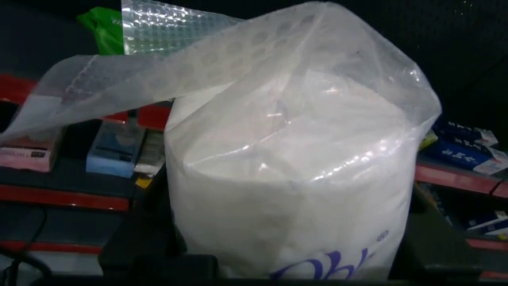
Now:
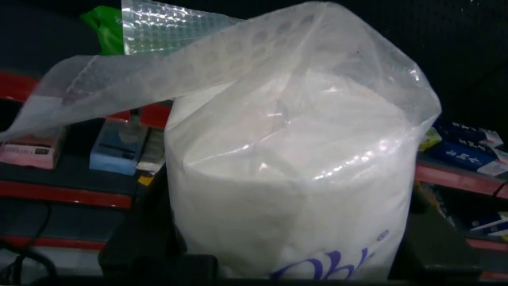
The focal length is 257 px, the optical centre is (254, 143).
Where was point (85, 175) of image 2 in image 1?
[81, 178]
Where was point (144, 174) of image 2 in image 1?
[141, 176]
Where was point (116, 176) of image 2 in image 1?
[113, 179]
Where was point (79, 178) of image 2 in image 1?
[76, 181]
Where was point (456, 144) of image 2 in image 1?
[452, 143]
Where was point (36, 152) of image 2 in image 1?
[32, 155]
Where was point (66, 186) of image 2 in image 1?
[62, 189]
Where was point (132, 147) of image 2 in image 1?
[130, 149]
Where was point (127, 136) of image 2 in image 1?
[124, 138]
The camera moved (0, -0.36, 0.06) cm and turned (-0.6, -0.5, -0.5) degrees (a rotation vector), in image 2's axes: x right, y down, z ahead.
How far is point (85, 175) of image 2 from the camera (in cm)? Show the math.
In image 1: (81, 178)
Lens distortion: small
Without the rotation = (81, 178) rotated by (0.6, 0.5, 0.5) degrees = (84, 174)
Disparity in x = 84 - 85 = -1 px, too small to triangulate
Depth ≈ 66.6 cm
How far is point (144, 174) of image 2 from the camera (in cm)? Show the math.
In image 1: (141, 176)
Lens distortion: small
Without the rotation = (141, 176) rotated by (0.6, 0.5, 0.5) degrees = (144, 172)
Disparity in y = 172 - 174 = -2 px, too small to triangulate
Depth ≈ 70.6 cm
